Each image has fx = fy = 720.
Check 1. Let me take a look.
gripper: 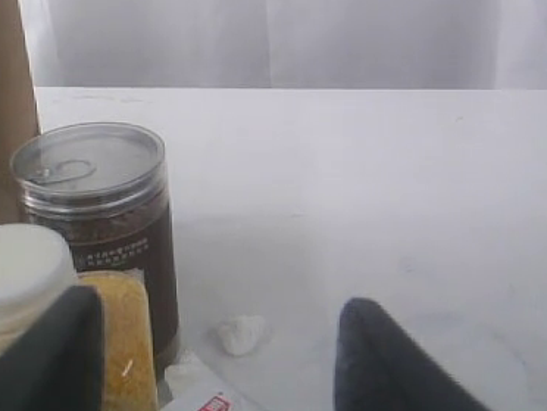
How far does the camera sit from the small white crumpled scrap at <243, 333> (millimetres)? 414
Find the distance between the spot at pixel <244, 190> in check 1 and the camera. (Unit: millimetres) 557
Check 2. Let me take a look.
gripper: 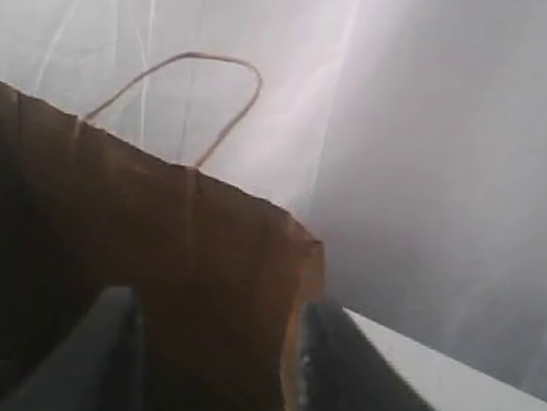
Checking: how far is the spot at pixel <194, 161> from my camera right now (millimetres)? 750
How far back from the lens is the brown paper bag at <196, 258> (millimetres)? 347
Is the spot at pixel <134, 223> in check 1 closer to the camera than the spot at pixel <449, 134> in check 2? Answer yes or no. yes
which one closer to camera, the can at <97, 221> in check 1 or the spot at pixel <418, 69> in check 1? can at <97, 221> in check 1
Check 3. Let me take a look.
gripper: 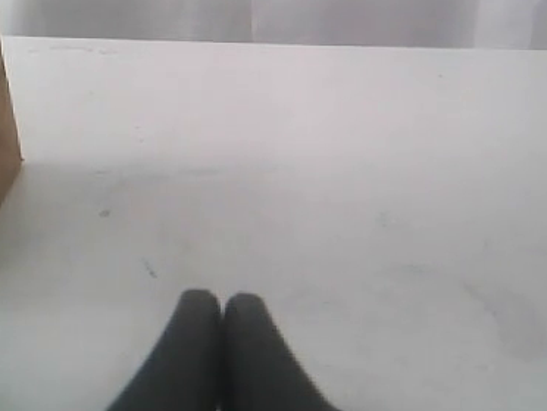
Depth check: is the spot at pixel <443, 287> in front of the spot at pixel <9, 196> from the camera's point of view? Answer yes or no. yes
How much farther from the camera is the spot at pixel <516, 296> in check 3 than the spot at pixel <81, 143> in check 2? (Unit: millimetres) 64
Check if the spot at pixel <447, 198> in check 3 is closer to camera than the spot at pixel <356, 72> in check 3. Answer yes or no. yes
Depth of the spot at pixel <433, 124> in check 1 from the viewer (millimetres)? 652
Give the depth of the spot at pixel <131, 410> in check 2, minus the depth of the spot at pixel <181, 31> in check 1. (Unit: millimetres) -656
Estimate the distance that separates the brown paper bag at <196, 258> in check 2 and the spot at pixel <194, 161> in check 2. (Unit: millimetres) 412
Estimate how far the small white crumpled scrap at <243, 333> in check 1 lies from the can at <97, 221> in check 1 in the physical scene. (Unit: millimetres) 128
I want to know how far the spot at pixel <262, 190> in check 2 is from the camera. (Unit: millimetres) 725
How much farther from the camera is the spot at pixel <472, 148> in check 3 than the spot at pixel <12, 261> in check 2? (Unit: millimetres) 139
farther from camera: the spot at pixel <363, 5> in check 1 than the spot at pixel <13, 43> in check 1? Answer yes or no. yes
